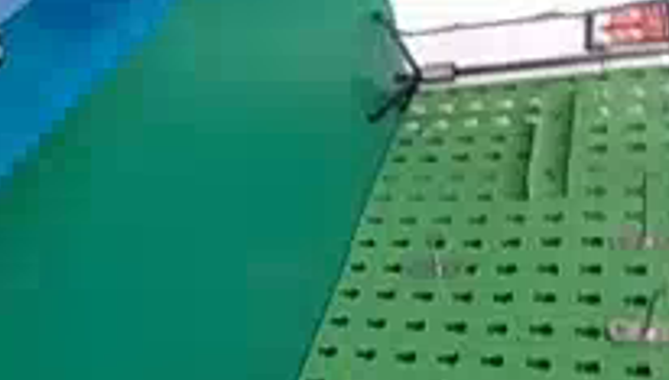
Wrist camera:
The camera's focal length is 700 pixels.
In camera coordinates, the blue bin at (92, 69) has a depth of 375 millimeters.
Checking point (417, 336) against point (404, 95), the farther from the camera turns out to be point (404, 95).
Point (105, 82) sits 527 millimeters from the camera.
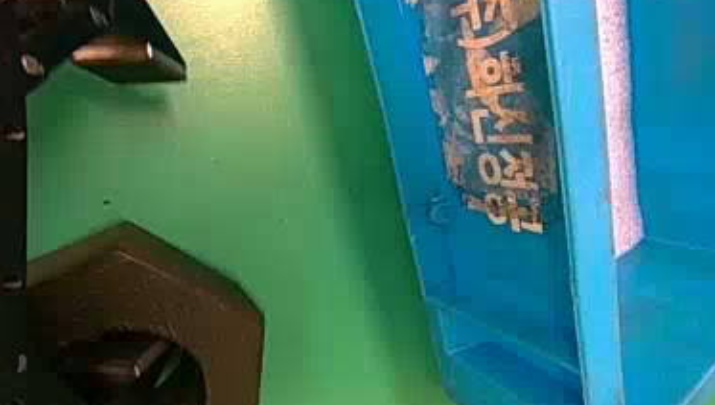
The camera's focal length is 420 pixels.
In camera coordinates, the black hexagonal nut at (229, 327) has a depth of 154 millimeters.
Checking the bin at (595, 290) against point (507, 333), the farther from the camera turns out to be point (507, 333).
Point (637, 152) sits 296 millimeters from the camera.
